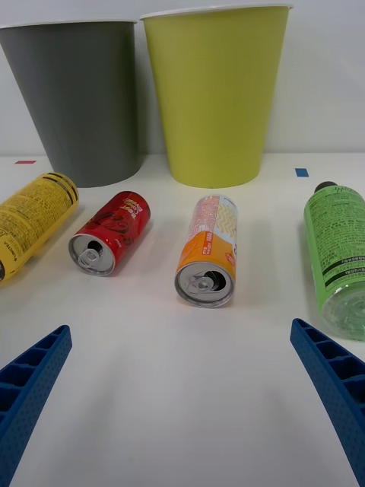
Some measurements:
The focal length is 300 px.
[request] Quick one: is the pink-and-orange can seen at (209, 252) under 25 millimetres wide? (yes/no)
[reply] no
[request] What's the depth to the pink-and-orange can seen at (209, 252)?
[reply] approximately 254 millimetres
